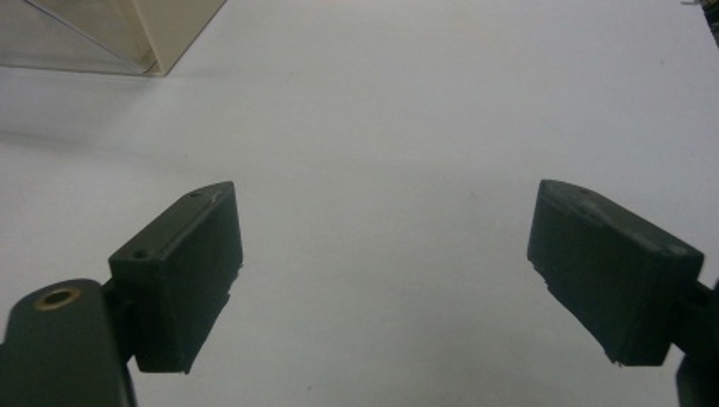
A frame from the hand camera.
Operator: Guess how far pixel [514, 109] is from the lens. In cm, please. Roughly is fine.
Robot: The depth is 22 cm.
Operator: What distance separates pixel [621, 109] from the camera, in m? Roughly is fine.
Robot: About 0.21 m.
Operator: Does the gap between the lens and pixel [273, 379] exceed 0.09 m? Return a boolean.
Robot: True
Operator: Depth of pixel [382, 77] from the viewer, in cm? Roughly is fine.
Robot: 25 cm.
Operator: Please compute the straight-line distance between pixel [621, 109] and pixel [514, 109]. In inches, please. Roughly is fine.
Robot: About 2 in apart.
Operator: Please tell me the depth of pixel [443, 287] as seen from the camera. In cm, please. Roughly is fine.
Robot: Roughly 16 cm from the viewpoint.
